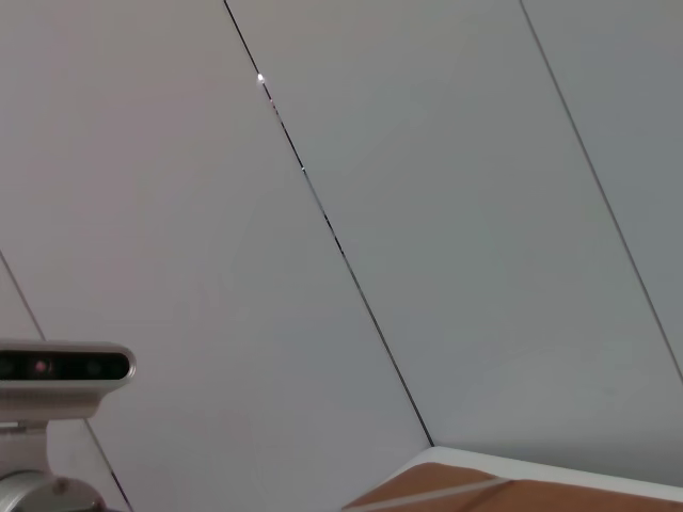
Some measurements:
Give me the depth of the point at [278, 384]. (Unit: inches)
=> 34.7 inches
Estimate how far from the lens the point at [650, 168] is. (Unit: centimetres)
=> 57.8 centimetres
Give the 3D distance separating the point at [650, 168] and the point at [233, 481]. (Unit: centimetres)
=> 64.4 centimetres
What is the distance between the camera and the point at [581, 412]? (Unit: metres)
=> 0.732 metres
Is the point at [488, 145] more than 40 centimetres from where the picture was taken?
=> Yes
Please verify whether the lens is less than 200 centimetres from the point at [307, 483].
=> Yes
